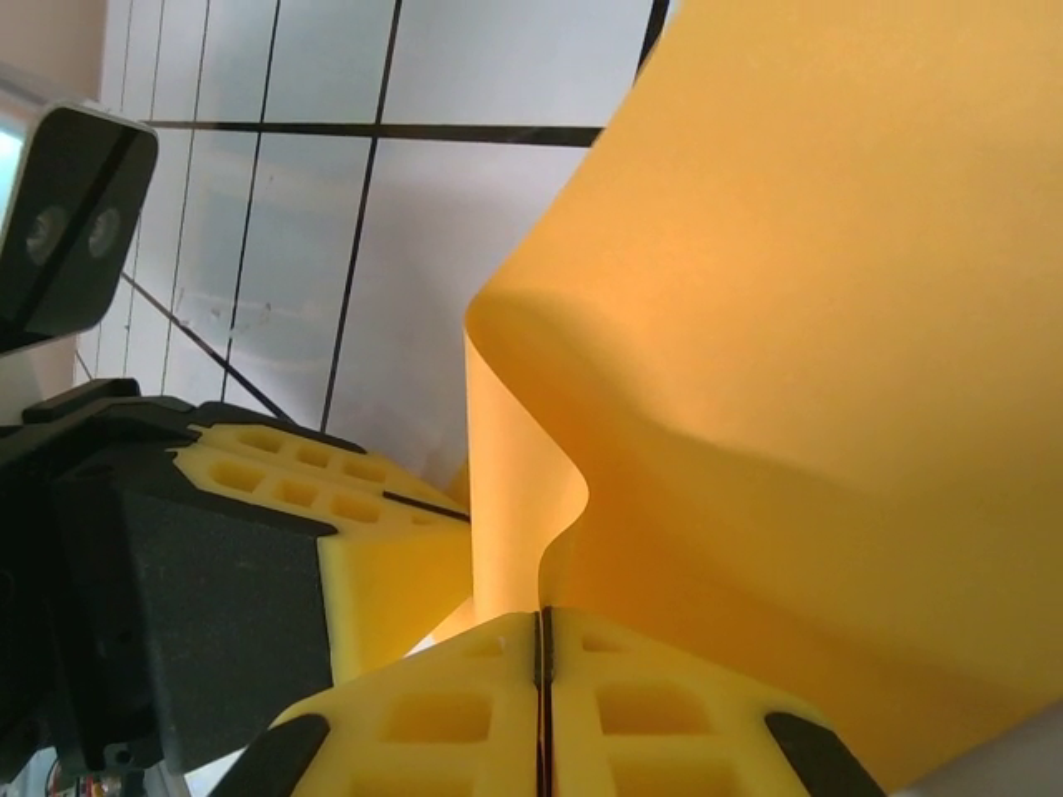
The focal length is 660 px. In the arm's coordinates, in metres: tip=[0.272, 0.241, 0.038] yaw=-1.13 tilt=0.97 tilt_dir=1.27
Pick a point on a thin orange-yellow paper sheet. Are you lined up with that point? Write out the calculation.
Thin orange-yellow paper sheet: at (766, 357)
Where the gripper would land if it went straight down: (661, 619)
Error right in the image ≈ 0.023 m
Error up in the image ≈ 0.041 m
Image right, in the arm's axes = (cos(yaw), sin(yaw)) = (cos(-1.13), sin(-1.13)) = (0.427, -0.904)
Image up, in the arm's axes = (-sin(yaw), cos(yaw)) = (0.904, 0.427)
Move = error right · image right + error up · image up = 0.023 · (0.427, -0.904) + 0.041 · (0.904, 0.427) = (0.047, -0.003) m
Target = tip + move = (0.272, 0.241) + (0.047, -0.003) = (0.319, 0.238) m
Length of the move = √(0.047² + (-0.003)²) = 0.047 m
Lined up (within 0.02 m)? 0.047 ≥ 0.02, so no
